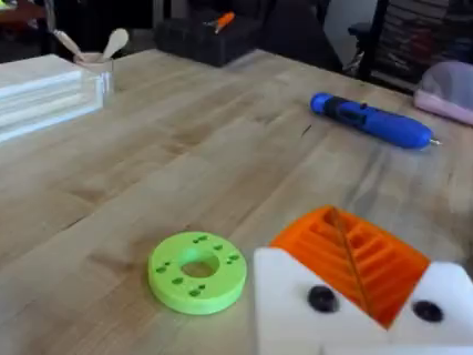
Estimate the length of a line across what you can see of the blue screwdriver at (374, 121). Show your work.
Physical size ≈ 23.5 cm
Edges: (311, 100), (439, 143)
Size in the image = √((439 − 311)² + (143 − 100)²) = 135 px
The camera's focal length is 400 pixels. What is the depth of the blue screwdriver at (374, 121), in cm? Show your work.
Distance from the camera = focal length × physical size ÷ size in the image = 400 × 23.5 ÷ 135 = 69.6 cm
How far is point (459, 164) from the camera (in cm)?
65.7
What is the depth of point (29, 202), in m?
0.437
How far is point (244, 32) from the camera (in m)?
0.906
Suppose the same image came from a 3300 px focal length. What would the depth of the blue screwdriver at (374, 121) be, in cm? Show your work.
Distance from the camera = focal length × physical size ÷ size in the image = 3300 × 23.5 ÷ 135 = 574.4 cm
